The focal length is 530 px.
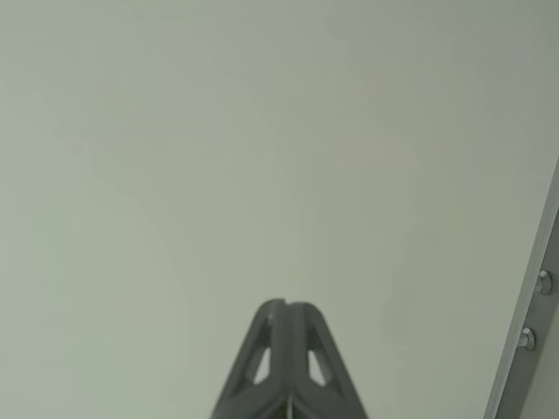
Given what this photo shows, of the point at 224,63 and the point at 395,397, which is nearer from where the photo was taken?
the point at 224,63

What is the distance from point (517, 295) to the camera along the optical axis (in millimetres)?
742

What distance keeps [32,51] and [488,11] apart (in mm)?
489

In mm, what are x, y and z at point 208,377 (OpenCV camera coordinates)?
(-101, 243, 734)

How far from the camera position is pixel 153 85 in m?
0.593

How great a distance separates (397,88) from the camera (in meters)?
0.622

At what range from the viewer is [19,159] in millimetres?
598

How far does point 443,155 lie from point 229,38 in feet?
0.946

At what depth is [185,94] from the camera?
602mm

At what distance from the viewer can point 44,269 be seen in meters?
0.648

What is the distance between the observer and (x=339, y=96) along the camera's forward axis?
2.033 ft

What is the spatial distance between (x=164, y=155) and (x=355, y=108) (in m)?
0.227

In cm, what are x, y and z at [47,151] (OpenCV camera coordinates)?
(-26.2, -6.5, 60.0)

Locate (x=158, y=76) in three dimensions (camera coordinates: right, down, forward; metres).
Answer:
(-0.132, -0.143, 0.590)

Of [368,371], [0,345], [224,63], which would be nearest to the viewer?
[224,63]

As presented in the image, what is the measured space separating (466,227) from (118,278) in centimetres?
45.6

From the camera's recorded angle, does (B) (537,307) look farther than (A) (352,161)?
Yes

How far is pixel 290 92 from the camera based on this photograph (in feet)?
2.010

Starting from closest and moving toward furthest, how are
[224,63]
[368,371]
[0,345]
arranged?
[224,63] → [0,345] → [368,371]

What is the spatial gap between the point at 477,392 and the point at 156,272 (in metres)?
0.532

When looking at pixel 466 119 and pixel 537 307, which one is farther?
pixel 537 307

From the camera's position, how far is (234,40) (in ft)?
1.930

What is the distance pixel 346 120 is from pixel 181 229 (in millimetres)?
237
